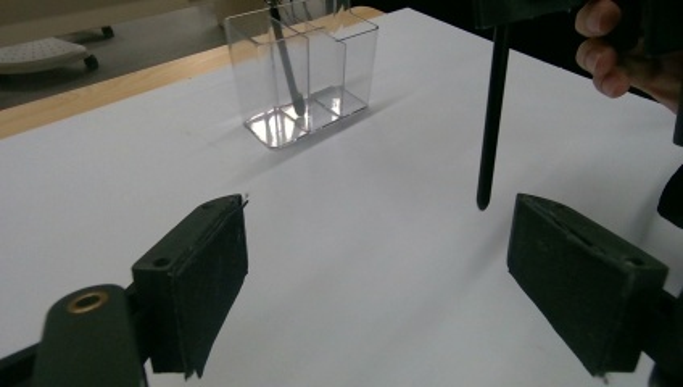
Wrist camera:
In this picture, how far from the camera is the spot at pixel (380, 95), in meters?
approximately 0.40 m
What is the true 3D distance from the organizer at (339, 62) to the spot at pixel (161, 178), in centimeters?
approximately 19 cm
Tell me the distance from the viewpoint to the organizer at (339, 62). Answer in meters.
approximately 0.31 m
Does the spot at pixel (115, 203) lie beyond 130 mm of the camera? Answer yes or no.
yes
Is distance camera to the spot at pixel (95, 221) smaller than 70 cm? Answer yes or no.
yes
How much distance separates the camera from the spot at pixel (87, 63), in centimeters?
approximately 158 cm
